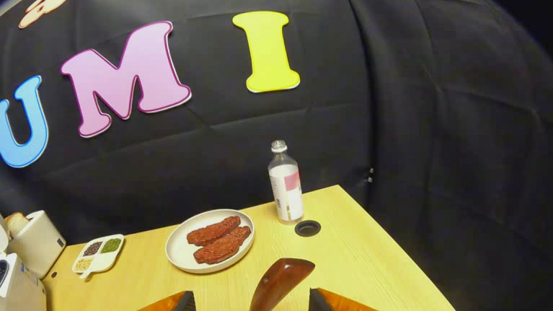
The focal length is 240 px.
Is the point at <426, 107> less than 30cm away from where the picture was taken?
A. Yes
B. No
B
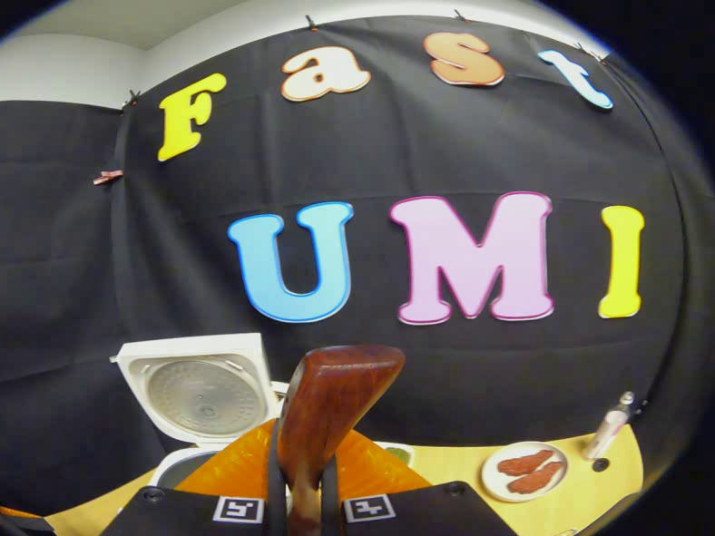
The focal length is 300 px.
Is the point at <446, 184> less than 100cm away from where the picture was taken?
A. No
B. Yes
B
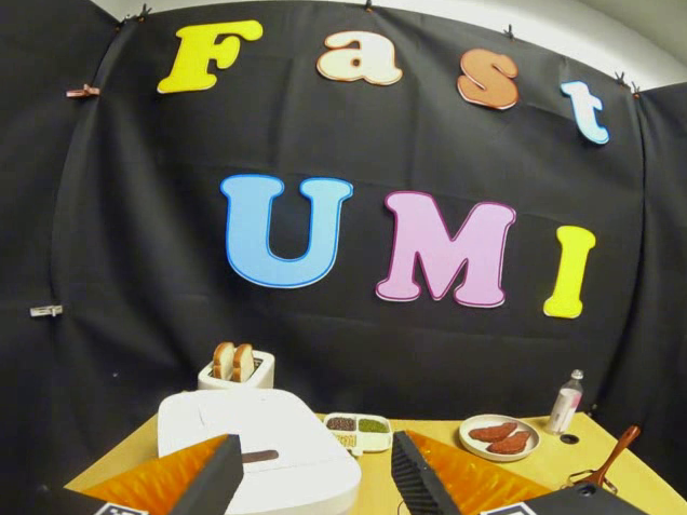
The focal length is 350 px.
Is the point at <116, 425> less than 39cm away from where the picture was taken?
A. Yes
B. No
B
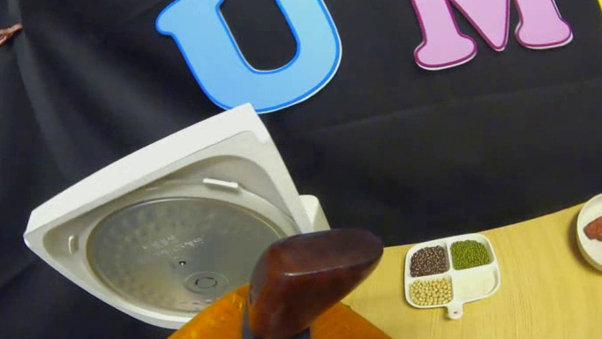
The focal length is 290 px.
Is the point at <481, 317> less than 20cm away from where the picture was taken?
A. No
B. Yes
A
